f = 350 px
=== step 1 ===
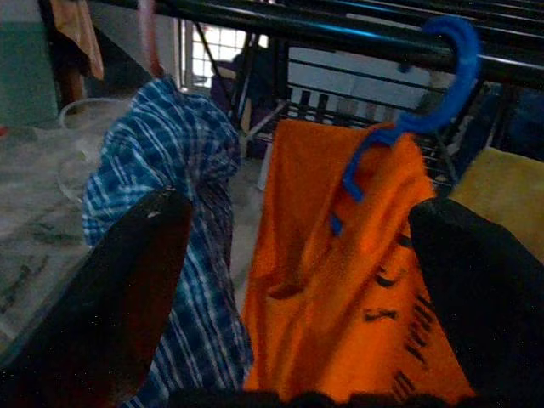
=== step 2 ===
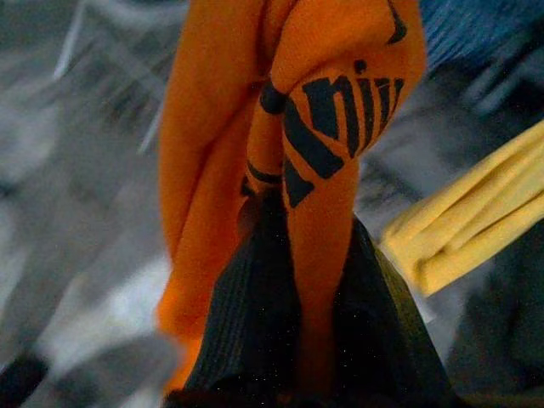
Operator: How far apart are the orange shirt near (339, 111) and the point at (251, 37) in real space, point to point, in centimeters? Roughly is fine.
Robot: 3 centimeters
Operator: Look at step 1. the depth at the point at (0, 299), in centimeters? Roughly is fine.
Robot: 90 centimeters
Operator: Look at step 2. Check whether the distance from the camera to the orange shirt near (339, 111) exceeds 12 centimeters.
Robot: no
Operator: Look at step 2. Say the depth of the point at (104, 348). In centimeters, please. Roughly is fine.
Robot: 68 centimeters
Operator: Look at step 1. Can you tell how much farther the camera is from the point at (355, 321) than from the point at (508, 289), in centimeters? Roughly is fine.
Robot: 18 centimeters
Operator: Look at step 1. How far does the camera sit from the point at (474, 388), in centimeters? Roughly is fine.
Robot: 7 centimeters
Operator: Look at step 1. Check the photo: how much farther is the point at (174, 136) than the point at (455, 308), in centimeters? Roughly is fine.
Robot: 17 centimeters
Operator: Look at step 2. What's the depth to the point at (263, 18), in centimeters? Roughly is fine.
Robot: 7 centimeters
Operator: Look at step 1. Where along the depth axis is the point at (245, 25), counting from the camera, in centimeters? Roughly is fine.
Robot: 22 centimeters
